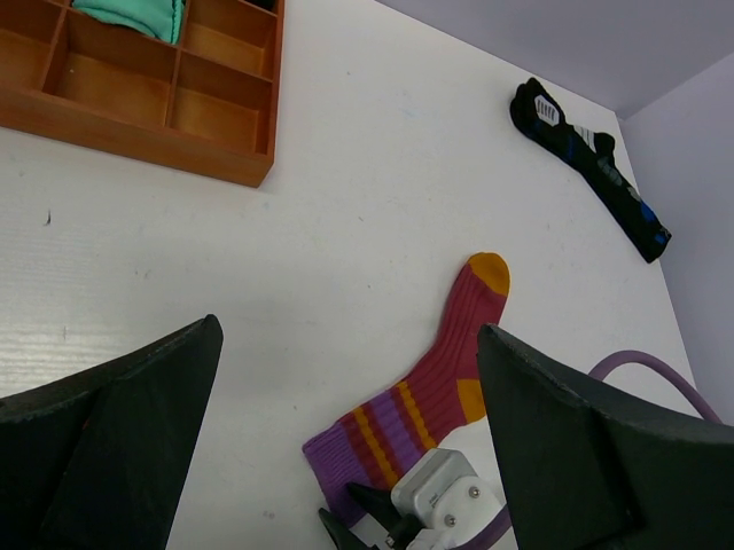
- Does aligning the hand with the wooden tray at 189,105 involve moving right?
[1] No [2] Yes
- [1]
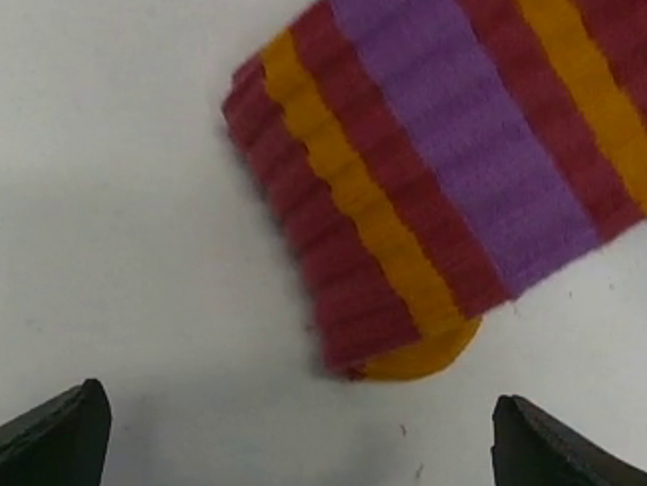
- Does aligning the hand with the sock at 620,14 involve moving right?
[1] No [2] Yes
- [2]
